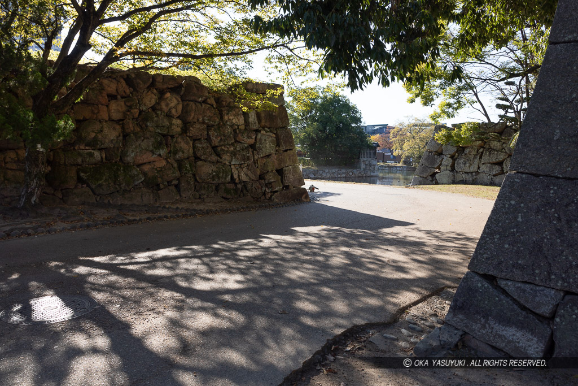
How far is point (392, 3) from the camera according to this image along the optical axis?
17.8 ft

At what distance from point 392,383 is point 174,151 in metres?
8.52

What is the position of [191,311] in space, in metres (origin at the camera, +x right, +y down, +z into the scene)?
(-0.88, 1.06, 3.32)

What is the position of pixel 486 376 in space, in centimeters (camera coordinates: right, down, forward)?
(132, 123, 248)

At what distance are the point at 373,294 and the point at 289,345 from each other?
54.9 inches

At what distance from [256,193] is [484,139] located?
47.8ft

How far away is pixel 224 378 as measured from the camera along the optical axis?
2.33 metres

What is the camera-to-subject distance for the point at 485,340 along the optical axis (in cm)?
269

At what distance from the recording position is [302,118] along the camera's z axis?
31.0 metres

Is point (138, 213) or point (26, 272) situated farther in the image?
point (138, 213)

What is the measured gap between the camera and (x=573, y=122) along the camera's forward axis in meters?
2.54

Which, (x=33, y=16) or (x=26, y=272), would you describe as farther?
(x=33, y=16)

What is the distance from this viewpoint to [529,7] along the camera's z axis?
654 cm

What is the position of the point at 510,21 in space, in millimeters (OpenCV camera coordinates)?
(4325, -3350, 7230)

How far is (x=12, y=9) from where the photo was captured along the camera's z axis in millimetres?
6582

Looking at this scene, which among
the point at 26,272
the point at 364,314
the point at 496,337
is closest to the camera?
the point at 496,337

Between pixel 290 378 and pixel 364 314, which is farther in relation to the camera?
pixel 364 314

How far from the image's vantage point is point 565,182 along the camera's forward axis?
2547 mm

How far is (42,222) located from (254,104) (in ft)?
19.4

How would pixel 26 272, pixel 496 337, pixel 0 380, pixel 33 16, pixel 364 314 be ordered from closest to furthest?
pixel 0 380, pixel 496 337, pixel 364 314, pixel 26 272, pixel 33 16

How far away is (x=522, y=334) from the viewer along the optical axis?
258cm

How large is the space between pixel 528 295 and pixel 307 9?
4.04 meters

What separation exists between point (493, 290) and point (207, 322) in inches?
88.0
